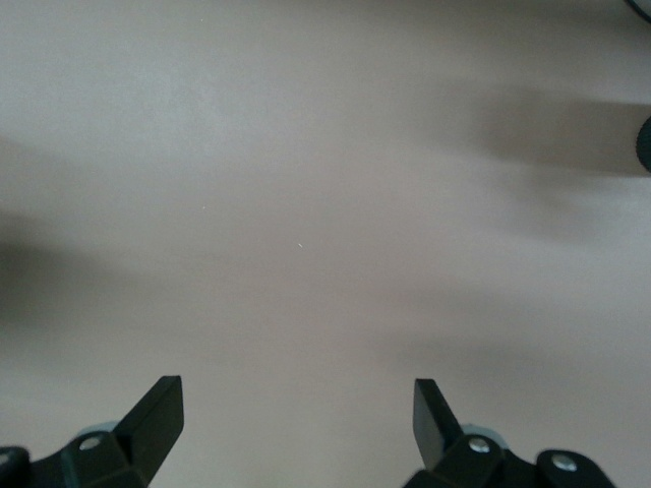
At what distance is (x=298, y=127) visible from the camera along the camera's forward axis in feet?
1.81

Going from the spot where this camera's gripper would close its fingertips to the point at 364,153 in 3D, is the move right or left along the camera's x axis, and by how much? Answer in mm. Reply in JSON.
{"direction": "right", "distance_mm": 62}

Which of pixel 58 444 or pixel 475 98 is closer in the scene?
pixel 475 98

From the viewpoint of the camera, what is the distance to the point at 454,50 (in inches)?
20.82

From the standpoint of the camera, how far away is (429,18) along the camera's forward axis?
0.52 m

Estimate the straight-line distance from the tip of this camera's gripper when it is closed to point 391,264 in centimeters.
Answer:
42.6

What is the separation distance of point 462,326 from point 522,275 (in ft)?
0.38

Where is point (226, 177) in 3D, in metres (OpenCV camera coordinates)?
(-0.146, -0.098, 0.565)

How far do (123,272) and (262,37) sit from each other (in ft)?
1.31

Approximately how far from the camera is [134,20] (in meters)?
0.54

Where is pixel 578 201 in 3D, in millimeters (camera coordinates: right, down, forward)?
(355, -62, 553)

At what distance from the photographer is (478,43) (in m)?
0.53

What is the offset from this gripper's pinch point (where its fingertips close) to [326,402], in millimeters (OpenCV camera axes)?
(8, 185, 449)

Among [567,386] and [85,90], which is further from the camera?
[567,386]

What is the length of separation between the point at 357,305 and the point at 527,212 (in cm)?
27.8

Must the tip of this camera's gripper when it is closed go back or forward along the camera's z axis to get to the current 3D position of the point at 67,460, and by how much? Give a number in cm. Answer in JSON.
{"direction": "back", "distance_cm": 6.5}

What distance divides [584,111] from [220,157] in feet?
1.67

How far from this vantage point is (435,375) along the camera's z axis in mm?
600

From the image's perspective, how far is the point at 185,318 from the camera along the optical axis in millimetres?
600

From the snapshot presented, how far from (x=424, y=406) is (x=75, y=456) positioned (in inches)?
4.01

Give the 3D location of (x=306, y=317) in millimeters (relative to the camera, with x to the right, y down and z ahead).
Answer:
(-32, 108, 593)

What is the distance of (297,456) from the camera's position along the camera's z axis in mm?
629

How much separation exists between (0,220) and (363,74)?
1.893 ft

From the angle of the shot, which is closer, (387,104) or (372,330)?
(387,104)

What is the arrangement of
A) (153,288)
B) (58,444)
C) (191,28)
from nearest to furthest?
1. (191,28)
2. (153,288)
3. (58,444)

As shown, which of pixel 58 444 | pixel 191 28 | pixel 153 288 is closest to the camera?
pixel 191 28

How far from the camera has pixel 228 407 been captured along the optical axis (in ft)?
2.03
